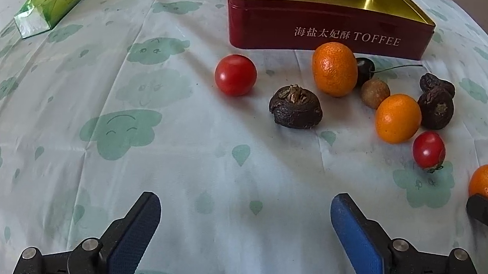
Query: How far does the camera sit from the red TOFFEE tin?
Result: It's about 17.5 centimeters away.
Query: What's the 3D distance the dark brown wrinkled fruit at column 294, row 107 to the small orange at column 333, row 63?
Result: Somewhere around 4.4 centimeters.
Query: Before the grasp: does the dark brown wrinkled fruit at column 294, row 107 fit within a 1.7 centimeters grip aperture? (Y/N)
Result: N
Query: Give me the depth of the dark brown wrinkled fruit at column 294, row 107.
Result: About 15.4 centimeters from the camera.
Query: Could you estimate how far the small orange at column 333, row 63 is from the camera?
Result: 15.6 centimeters from the camera.
